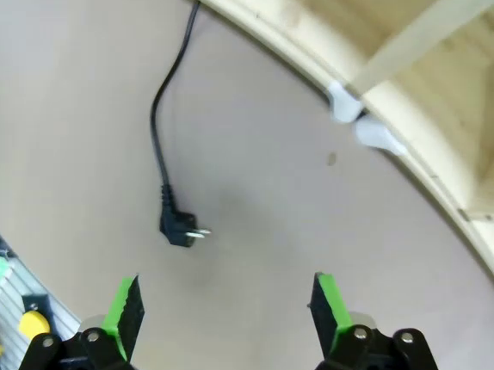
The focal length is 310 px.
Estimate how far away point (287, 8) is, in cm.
27.2
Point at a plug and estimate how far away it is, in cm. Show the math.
Position in the image: (177, 225)
Edges: (160, 231), (183, 211)
Span in pixels = √((183 − 160)² + (231 − 211)²) = 30 px
Actual span ≈ 3.3 cm
Distance from the camera = focal length × actual span ÷ span in pixels = 310 × 3.3 ÷ 30 = 34.1 cm
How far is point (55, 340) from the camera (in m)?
0.087
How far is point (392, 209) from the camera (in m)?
0.337
